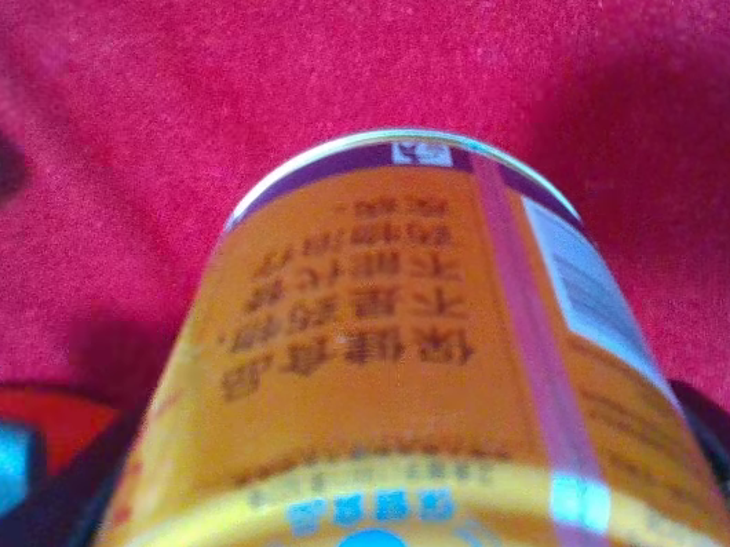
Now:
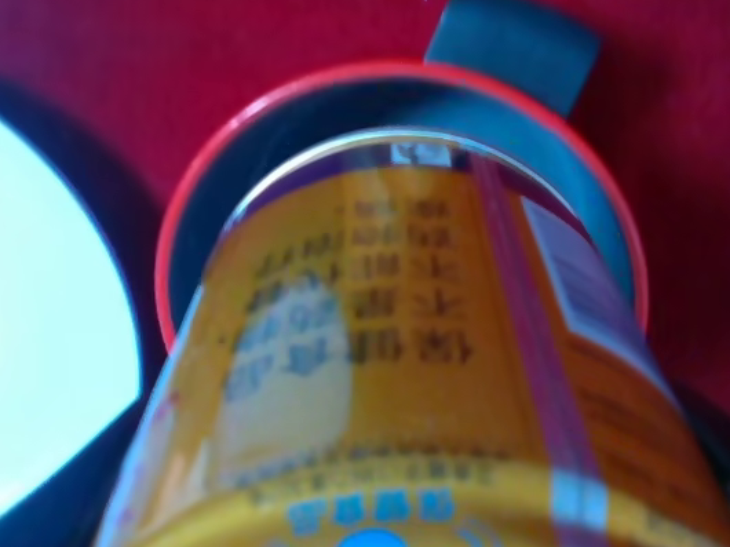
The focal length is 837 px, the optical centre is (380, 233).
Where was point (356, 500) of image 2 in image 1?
moved
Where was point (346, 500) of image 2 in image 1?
moved
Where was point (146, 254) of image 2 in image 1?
out of view
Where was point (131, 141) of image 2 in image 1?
out of view
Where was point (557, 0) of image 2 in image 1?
[74, 300]
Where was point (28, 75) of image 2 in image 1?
out of view
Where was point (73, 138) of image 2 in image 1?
out of view
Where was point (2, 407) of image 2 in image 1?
out of view
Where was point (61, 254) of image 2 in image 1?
out of view
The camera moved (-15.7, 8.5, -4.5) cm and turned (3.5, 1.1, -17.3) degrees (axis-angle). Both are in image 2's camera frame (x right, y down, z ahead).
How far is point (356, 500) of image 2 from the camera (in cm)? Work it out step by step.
Same point in image 1: it moved, so can't triangulate
Depth: about 6.4 cm
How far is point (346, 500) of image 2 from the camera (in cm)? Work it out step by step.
Same point in image 1: it moved, so can't triangulate
Depth: about 6.4 cm
